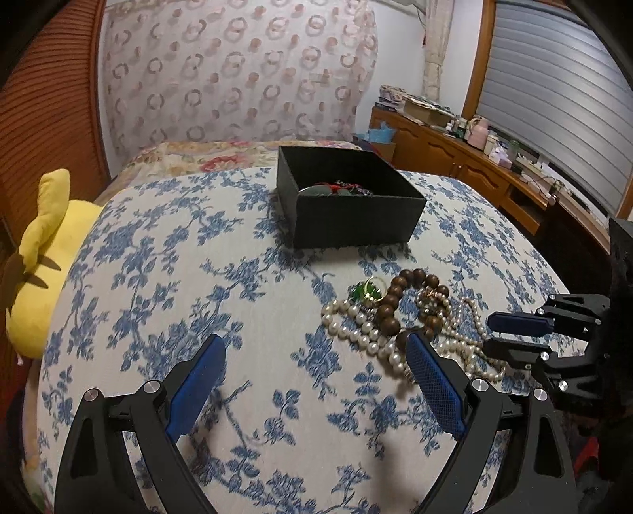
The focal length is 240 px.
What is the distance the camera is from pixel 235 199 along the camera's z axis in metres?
0.270

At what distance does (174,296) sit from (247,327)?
0.217ft

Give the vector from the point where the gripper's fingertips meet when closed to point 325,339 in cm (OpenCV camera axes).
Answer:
(0.7, 1.3, 3.2)

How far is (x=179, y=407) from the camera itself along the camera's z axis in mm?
62

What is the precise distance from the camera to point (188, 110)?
1.429 m

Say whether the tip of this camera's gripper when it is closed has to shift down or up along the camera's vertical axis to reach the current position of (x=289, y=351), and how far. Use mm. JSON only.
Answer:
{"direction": "down", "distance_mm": 19}

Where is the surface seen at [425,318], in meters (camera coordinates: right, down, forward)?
(0.090, 0.040, 0.184)

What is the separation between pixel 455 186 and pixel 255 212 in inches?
15.91

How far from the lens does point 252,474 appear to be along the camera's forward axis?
0.307 ft

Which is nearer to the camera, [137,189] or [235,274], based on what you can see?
[235,274]

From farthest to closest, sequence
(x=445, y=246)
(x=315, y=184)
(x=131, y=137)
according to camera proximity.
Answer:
(x=131, y=137) → (x=315, y=184) → (x=445, y=246)

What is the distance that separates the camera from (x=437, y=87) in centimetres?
148.2

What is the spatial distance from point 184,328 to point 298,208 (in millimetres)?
125

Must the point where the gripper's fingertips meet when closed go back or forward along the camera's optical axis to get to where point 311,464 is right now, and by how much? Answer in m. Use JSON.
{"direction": "back", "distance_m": 0.028}

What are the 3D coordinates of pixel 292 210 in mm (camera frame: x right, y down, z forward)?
(-21, -51, 207)

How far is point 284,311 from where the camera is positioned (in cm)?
17.4

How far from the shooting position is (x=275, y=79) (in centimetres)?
149.8

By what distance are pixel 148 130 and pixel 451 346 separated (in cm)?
225.1

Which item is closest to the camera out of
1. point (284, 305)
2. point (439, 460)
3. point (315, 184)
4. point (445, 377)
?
point (445, 377)

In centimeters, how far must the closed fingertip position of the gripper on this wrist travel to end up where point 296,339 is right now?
3.4

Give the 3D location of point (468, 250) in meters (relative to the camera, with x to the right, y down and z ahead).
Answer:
(0.192, -0.023, 0.263)

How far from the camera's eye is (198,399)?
7.7 cm

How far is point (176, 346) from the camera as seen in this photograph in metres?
0.139

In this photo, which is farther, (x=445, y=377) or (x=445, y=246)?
(x=445, y=246)

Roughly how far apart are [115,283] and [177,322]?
0.083 m

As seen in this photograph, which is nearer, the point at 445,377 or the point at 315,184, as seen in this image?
the point at 445,377

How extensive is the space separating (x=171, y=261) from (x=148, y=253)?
0.032 m
